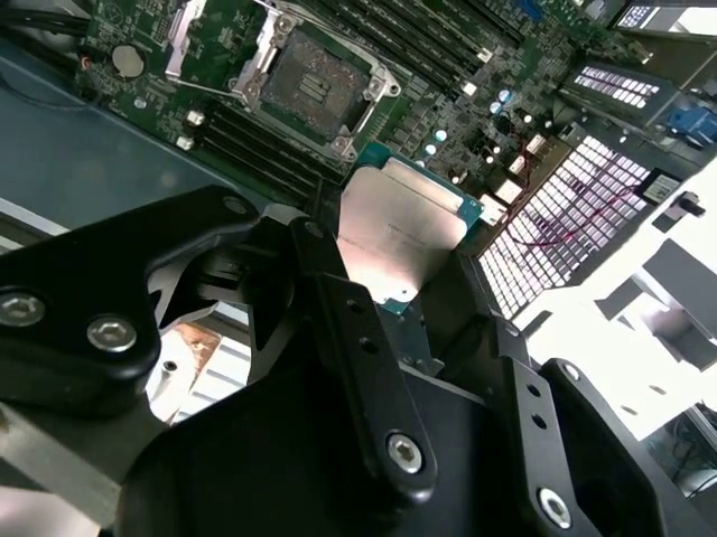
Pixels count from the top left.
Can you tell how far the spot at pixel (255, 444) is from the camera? 6.2 cm from the camera.
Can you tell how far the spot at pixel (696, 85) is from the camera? 20.2 cm from the camera.
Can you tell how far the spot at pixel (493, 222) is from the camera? 32.5 cm from the camera.
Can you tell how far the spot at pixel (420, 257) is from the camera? 15.0 cm from the camera.
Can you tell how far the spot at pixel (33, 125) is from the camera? 25.5 cm from the camera.
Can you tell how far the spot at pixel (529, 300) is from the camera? 23.8 cm from the camera.
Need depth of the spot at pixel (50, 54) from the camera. Roughly 30.9 cm.
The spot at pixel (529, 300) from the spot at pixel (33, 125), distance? About 29.8 cm apart.
